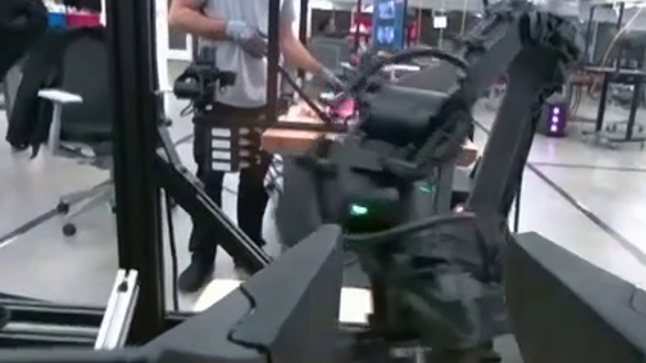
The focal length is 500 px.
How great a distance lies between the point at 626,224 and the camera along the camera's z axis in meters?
3.214

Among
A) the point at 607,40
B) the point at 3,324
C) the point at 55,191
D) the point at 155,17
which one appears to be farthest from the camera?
the point at 607,40

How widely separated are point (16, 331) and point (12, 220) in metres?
2.938

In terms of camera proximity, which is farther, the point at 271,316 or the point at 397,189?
the point at 397,189

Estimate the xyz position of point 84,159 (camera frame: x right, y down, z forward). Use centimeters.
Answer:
(-134.0, -13.0, 298.3)

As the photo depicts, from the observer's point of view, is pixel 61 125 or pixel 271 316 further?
pixel 61 125

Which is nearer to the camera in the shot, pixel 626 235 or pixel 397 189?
pixel 397 189

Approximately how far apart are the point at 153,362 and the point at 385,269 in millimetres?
332

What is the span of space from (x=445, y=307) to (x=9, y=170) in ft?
14.550

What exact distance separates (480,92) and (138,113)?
323 mm

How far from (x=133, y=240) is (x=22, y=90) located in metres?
2.893

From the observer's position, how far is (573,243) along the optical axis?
2.934 meters

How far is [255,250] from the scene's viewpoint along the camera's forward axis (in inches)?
21.06

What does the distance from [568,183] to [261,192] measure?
10.131 feet

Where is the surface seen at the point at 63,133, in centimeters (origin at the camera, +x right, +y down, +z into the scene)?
(-141.9, -27.0, 290.1)

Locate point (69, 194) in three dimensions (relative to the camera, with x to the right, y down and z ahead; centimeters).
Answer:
(-163.2, 8.0, 343.3)

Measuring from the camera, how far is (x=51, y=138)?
288.6 cm

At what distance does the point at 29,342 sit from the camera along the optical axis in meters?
0.586

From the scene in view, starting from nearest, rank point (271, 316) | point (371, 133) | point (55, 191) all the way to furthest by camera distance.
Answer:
point (271, 316)
point (371, 133)
point (55, 191)

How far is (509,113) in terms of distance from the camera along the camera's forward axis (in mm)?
505

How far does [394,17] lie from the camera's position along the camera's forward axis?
2823 millimetres

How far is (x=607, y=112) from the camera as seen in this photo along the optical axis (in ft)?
17.570

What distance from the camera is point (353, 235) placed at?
0.338 metres
